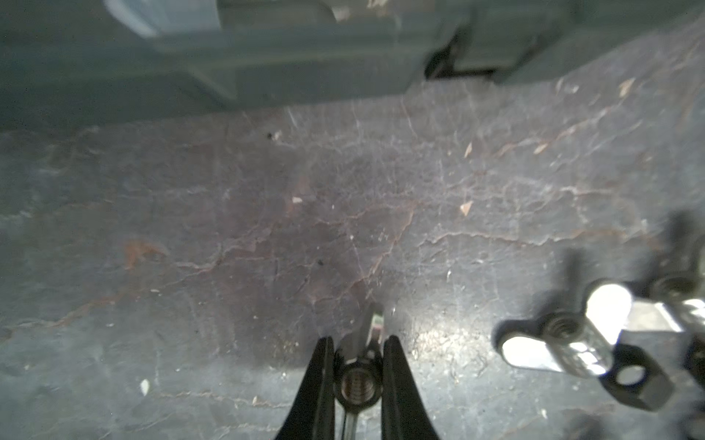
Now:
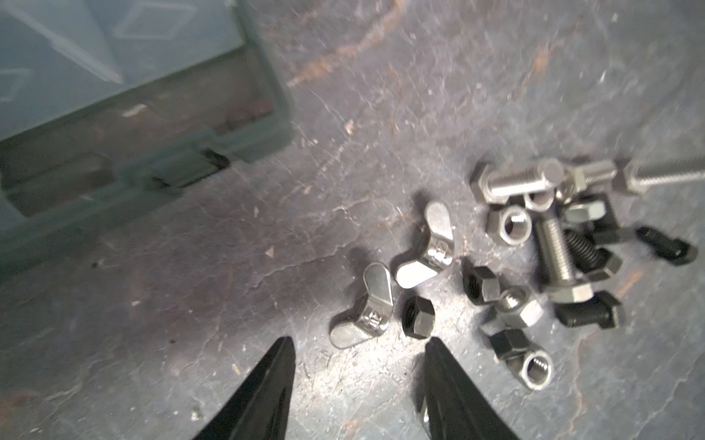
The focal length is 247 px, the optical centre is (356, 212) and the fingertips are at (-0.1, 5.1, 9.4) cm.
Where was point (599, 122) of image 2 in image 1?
out of view
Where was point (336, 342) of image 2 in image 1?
[508, 355]
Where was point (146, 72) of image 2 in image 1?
out of view
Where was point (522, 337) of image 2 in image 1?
out of view
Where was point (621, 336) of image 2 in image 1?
out of view
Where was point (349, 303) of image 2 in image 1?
[534, 314]
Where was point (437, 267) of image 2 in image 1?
[687, 323]
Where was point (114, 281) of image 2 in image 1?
[283, 164]
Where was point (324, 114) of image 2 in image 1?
[601, 59]
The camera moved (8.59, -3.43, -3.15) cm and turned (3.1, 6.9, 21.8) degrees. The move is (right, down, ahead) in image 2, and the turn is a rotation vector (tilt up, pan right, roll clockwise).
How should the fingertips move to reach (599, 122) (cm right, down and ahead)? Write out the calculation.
In image 1: out of view, so can't triangulate
Estimated depth ≈ 18.8 cm
Right of the camera ≈ 18.6 cm
Down from the camera ≈ -6.5 cm
Offset = (right, down, depth) - fingertips = (18.6, -6.5, 18.8) - (-0.1, 5.1, 9.4) = (18.7, -11.6, 9.4) cm
Would the fingertips close on that exact spot? no
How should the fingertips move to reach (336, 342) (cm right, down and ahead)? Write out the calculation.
In image 1: (508, 355)
Lens distortion: small
Corrected for the turn = (508, 355) rotated by (-3.1, -6.9, -21.8) degrees = (515, 303)
Parallax in x = 515 - 336 = 179 px
Pixels from centre = 515 - 356 = 159 px
Depth = (focal length * move right - pixels from centre * move ahead) / parallax = (247 * 8.59 - 159 * (-3.15)) / 179 = (2121.73 - (-500.85)) / 179 = 2622.58 / 179 = 14.7 cm
Right of the camera ≈ -1.2 cm
Down from the camera ≈ 7.2 cm
Offset = (right, down, depth) - fingertips = (-1.2, 7.2, 14.7) - (-0.1, 5.1, 9.4) = (-1.1, 2.1, 5.3) cm
Would the fingertips close on that exact spot? no
